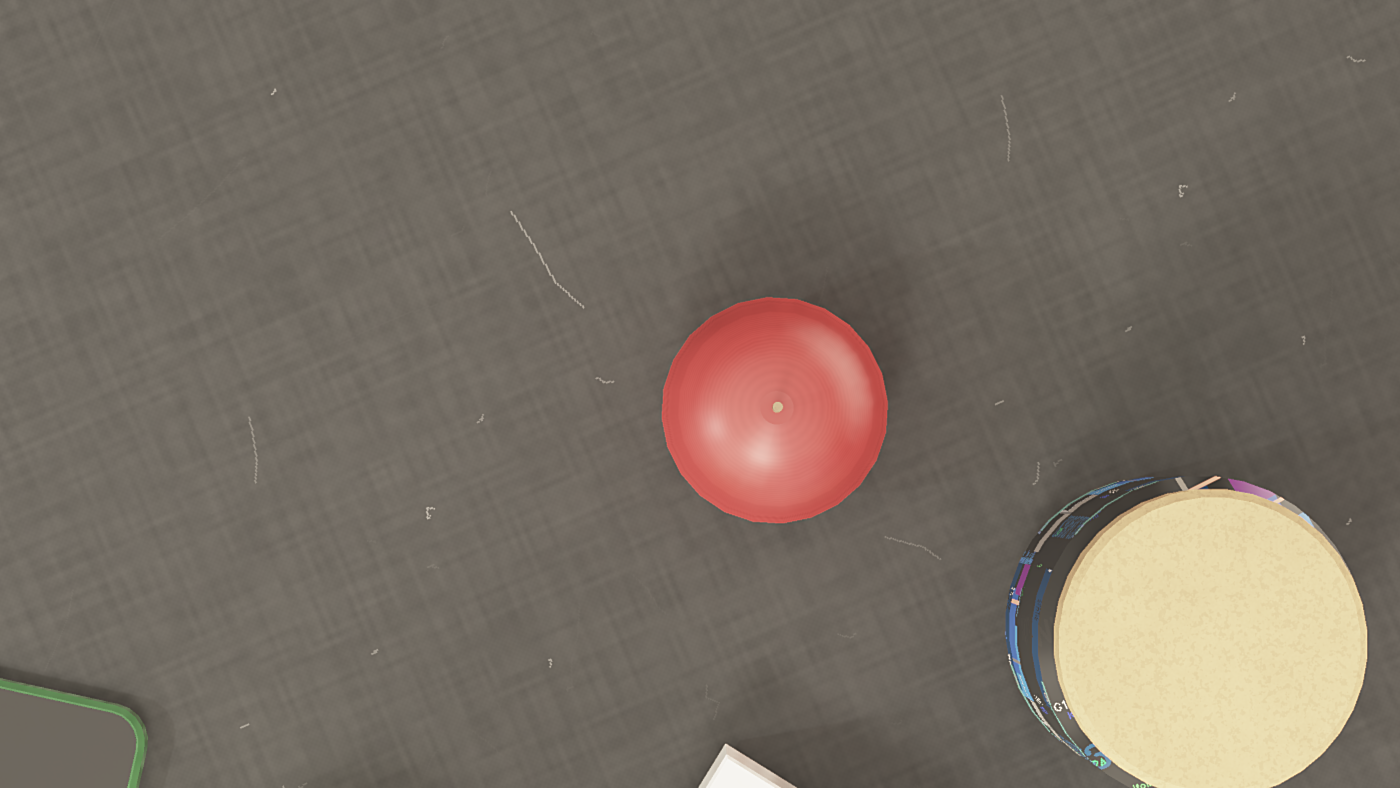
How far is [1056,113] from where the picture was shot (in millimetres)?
886

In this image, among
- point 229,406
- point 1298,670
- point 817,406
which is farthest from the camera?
point 229,406

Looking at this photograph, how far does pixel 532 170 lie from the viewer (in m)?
0.89

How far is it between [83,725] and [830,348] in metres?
0.23

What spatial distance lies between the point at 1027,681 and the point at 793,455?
86mm

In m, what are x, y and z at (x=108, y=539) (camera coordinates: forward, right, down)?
(0.882, -0.163, 0.040)

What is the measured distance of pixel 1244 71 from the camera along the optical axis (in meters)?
0.89

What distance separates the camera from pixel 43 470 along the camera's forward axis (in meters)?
0.88

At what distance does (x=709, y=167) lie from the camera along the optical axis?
2.904ft

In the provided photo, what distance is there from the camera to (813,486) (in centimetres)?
83.5

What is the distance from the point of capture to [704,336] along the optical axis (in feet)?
2.77

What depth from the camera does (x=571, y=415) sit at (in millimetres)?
883

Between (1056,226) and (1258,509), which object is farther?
(1056,226)

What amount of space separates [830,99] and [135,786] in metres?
0.27

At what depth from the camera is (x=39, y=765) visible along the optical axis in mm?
872

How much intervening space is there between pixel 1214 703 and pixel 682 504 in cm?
17.6

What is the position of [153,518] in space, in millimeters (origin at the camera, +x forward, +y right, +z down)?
(882, -150, 34)

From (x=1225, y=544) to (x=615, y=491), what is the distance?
186mm

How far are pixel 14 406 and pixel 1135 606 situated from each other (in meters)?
0.32

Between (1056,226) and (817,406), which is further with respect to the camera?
(1056,226)

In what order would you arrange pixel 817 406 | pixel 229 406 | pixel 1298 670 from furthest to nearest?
pixel 229 406
pixel 817 406
pixel 1298 670

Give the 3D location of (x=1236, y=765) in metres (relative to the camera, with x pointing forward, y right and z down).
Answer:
(0.771, 0.129, 0.089)

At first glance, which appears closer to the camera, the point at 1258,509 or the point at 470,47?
the point at 1258,509
